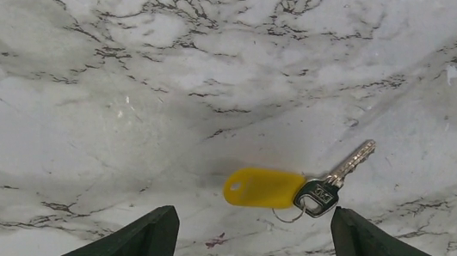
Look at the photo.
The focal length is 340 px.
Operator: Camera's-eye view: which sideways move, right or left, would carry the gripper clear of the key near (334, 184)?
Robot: Left.
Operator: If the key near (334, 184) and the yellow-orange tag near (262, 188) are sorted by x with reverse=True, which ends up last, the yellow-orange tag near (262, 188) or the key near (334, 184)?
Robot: The yellow-orange tag.
